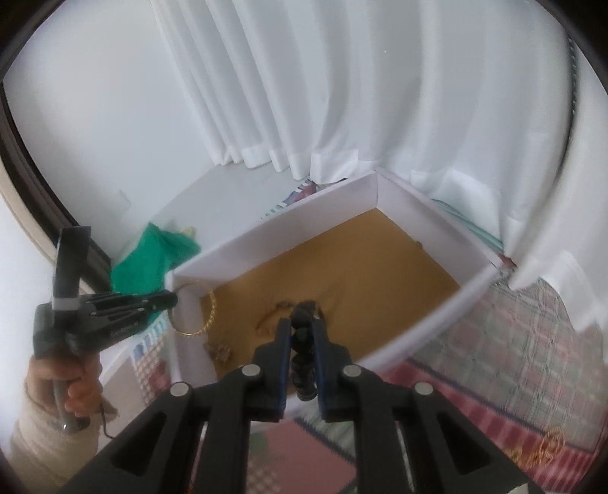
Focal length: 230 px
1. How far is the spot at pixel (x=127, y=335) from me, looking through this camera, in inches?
5.8
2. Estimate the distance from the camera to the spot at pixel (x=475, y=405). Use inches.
8.3
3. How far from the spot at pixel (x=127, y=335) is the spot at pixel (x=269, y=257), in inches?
13.4
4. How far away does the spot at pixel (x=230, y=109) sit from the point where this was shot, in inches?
24.5
